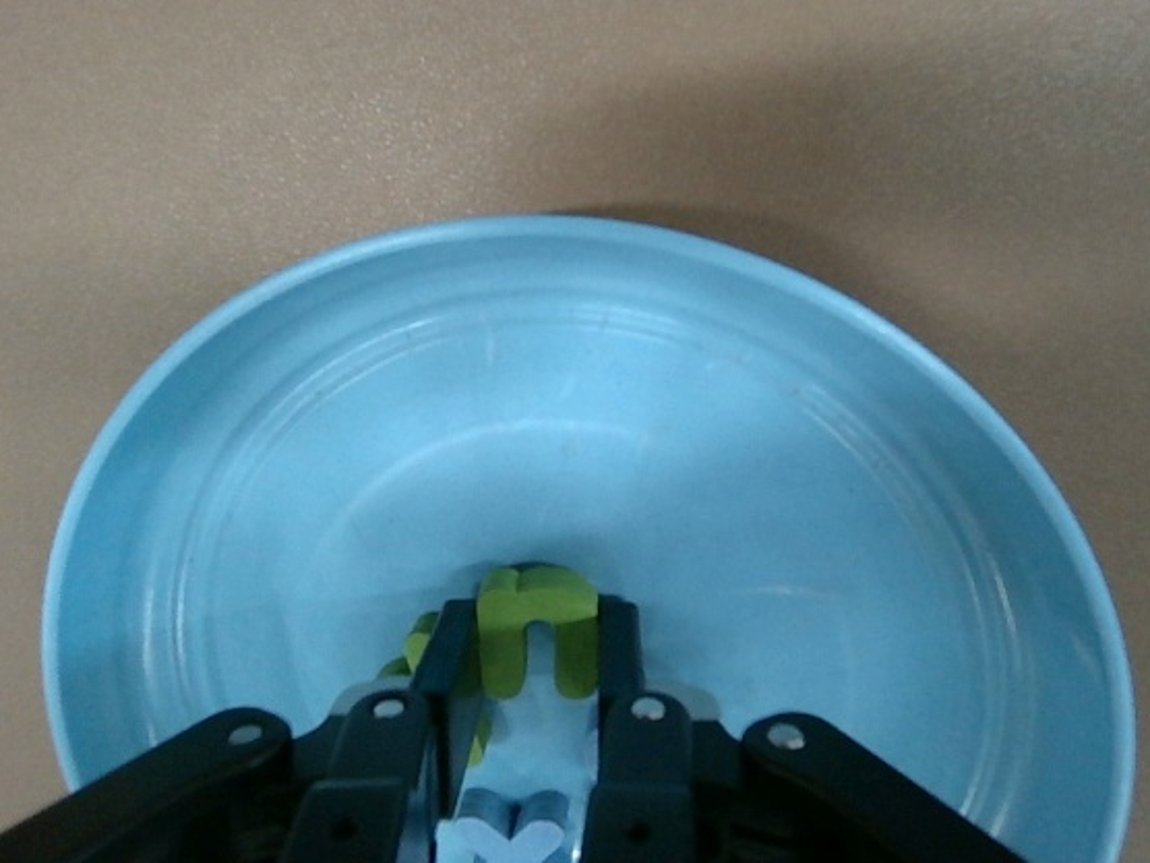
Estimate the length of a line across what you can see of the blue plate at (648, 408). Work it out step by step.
Actual size ≈ 17.2 cm
Opposite edges: (78, 481), (1094, 562)
Apparent size = √((1094 − 78)² + (562 − 481)²) = 1019 px
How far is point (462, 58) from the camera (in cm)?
14.3
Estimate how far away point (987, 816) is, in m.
0.154
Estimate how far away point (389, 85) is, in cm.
14.6
